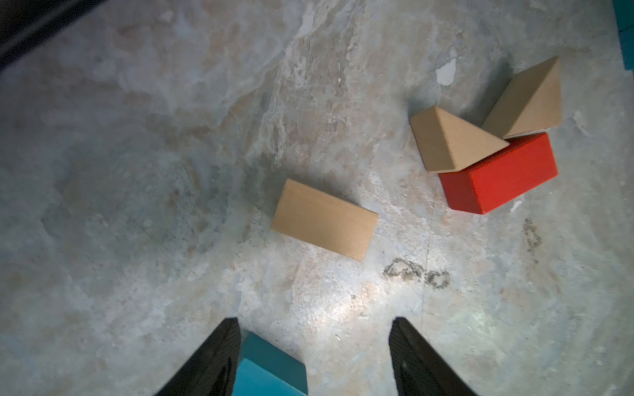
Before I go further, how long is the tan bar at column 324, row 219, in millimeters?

About 59 mm.

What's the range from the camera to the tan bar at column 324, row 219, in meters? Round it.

That's 0.13 m.

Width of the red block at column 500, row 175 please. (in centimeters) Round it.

Just about 3 cm.

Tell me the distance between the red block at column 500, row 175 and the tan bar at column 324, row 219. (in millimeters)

Roughly 119 mm.

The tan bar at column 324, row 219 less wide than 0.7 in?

no

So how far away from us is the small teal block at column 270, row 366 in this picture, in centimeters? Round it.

Approximately 14 cm.

